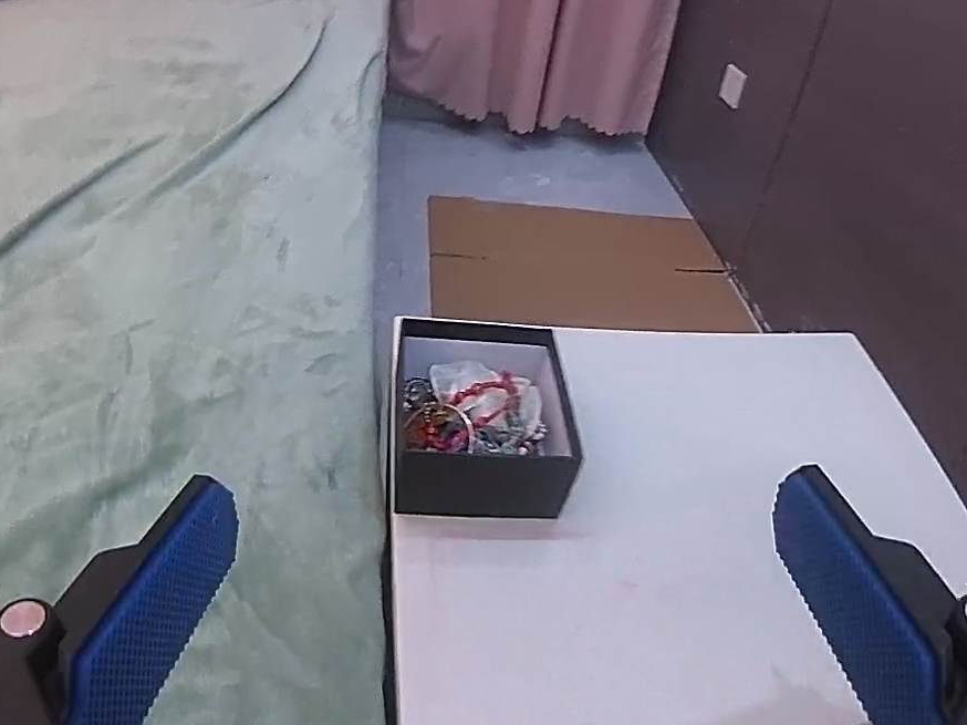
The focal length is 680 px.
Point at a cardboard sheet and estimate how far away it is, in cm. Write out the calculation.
Pixel: (503, 262)
Endpoints: (431, 256), (731, 280)
Span in the image = √((731 − 431)² + (280 − 256)²) = 301 px
True span ≈ 68.6 cm
Depth = focal length × true span / span in the image = 680 × 68.6 / 301 = 155.0 cm
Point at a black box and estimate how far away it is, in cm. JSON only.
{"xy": [509, 487], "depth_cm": 38.8}
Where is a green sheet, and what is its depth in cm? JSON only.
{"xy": [128, 147], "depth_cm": 70.3}
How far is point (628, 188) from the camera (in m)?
1.833
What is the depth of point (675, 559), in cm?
39.9
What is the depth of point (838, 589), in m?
0.087
